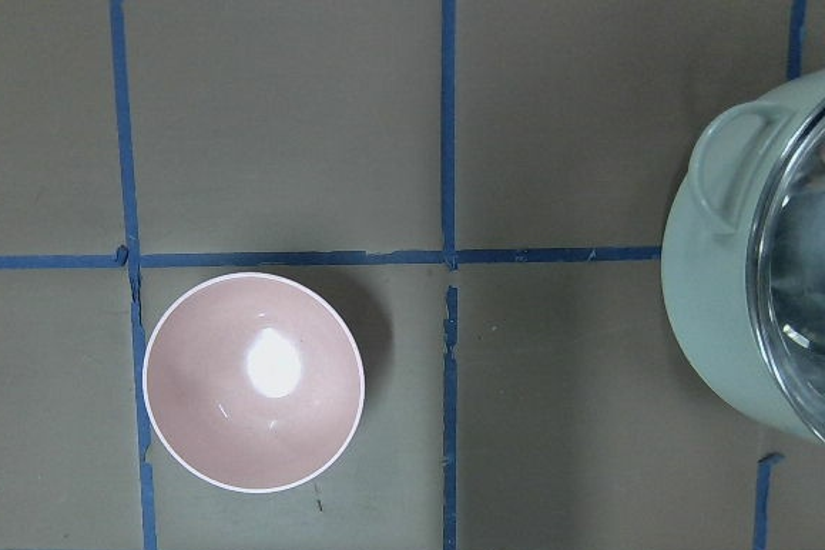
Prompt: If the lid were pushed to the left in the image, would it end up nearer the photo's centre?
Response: yes

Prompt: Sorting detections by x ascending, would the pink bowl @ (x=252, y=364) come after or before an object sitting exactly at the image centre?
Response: before

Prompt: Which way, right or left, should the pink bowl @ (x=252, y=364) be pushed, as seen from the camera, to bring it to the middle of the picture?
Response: right

